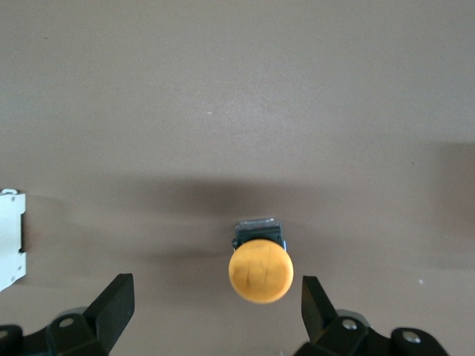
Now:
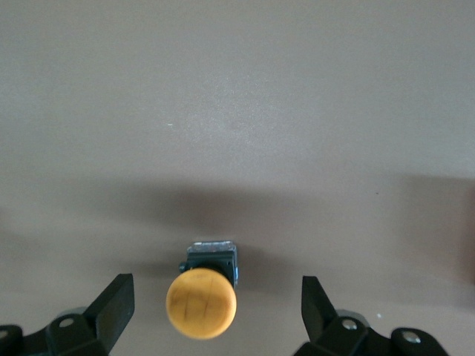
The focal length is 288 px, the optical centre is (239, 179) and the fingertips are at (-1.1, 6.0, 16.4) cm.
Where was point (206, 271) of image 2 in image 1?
[263, 241]
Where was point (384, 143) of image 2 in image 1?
[417, 114]
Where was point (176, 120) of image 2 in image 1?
[215, 108]
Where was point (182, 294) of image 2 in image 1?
[244, 263]
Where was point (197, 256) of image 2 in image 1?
[247, 233]
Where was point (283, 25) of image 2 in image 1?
[311, 7]
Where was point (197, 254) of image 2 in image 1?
[246, 231]
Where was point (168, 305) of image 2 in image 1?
[231, 274]
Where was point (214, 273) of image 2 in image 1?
[271, 243]
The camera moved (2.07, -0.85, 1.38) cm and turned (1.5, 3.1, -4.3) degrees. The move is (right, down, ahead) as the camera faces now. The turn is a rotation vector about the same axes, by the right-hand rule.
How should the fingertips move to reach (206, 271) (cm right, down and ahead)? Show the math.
Same point in image 1: (263, 241)
Lens distortion: small
Without the rotation = (263, 241) rotated by (-1.5, -3.1, 4.3) degrees = (242, 250)
Disparity in x = 242 − 206 = 36 px
Pixels from centre = 242 − 239 = 3 px
Depth = (focal length × move right − pixels from centre × move ahead) / disparity = (288 × 2.07 − 3 × 1.38) / 36 = (596.16 − 4.14) / 36 = 592.02 / 36 = 16.4 cm
Right of the camera = (x − centre x) × depth / focal length = (206 − 239) × 16.4 / 288 = -1.9 cm
Down from the camera = (y − centre y) × depth / focal length = (271 − 179) × 16.4 / 288 = 5.2 cm
From the fingertips = (right, down, depth) − fingertips = (-1.9, 5.2, 16.4) − (-1.1, 6.0, 16.4) = (-0.8, -0.8, 0.0) cm
If I closed now, would that point be between the fingertips? yes
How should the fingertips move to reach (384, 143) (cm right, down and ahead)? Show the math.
Same point in image 1: (417, 114)
Lens distortion: small, but there's too little parallax to triangulate reliably
Depth by eye ≈ 23.5 cm
Right of the camera = (x − centre x) × depth / focal length = (384 − 239) × 23.5 / 288 = 11.8 cm
Down from the camera = (y − centre y) × depth / focal length = (143 − 179) × 23.5 / 288 = -2.9 cm
From the fingertips = (right, down, depth) − fingertips = (11.8, -2.9, 23.5) − (-1.1, 6.0, 16.4) = (12.9, -8.9, 7.1) cm
If I closed now, would that point be between the fingertips? no
